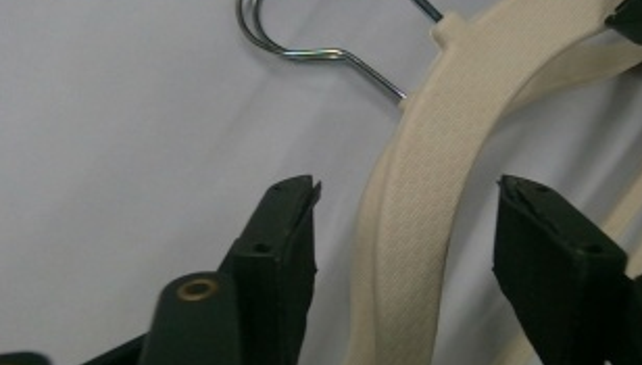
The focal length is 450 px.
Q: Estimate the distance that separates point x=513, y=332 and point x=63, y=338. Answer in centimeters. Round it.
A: about 13 cm
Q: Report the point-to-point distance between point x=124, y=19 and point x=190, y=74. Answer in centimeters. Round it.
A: about 4 cm
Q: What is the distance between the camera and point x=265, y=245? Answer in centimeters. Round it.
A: about 7 cm
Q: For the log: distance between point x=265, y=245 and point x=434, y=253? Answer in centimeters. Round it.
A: about 4 cm
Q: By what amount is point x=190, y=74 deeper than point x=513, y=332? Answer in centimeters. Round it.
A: about 4 cm
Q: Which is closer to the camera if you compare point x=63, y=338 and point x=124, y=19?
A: point x=63, y=338
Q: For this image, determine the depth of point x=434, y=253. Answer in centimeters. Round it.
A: about 9 cm
